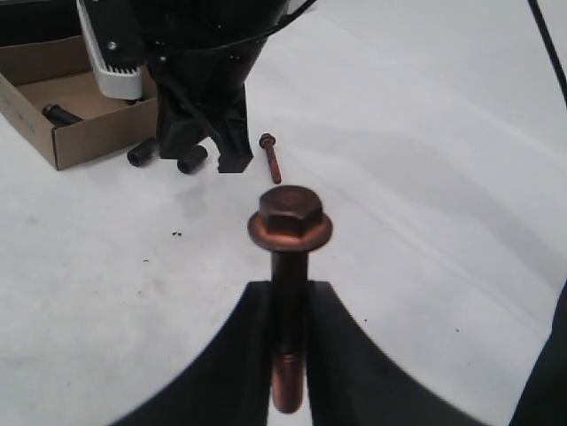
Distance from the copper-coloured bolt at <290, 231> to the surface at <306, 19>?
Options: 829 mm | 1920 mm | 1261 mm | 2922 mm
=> 829 mm
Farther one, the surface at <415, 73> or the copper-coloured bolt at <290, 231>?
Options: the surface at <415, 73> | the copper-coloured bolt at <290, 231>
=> the surface at <415, 73>
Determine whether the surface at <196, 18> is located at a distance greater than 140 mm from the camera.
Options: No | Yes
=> Yes
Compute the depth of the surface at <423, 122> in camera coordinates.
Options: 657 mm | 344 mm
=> 657 mm
